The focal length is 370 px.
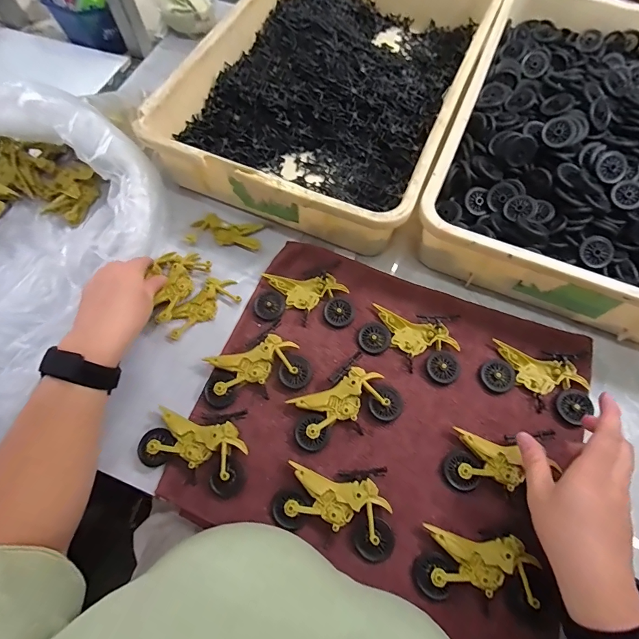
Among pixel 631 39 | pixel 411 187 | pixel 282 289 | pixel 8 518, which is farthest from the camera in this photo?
pixel 631 39

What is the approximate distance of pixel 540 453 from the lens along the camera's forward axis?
1.064ft

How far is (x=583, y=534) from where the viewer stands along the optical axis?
278mm

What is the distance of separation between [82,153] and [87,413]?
30.8 cm

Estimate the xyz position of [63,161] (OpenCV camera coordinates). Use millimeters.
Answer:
(-376, -232, 546)

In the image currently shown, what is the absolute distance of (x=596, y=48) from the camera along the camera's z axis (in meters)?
0.58

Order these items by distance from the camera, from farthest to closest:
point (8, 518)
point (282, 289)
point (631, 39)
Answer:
point (631, 39)
point (282, 289)
point (8, 518)

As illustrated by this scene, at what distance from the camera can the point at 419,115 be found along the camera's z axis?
0.53 meters

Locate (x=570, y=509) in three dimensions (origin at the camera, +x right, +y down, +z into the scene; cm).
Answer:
(19.5, 14.7, 28.8)

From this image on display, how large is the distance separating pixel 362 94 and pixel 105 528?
0.92m

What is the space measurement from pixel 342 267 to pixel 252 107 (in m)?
0.28

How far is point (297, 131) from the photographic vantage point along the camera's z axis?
1.778ft

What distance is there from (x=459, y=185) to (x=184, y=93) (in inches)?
15.37

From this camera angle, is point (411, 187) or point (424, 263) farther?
point (424, 263)

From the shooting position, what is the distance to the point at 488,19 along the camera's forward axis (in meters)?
0.54

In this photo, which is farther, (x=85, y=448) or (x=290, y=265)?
(x=290, y=265)

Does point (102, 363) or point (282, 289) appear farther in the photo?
point (282, 289)

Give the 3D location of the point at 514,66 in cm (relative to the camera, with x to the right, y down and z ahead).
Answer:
(28.8, -37.4, 54.9)

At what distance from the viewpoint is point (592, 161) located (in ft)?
1.51

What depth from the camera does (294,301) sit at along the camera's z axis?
455 millimetres

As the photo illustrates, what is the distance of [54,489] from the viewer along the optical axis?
0.34m

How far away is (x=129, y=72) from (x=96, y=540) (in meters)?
0.88

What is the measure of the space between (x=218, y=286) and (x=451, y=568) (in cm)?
38.9
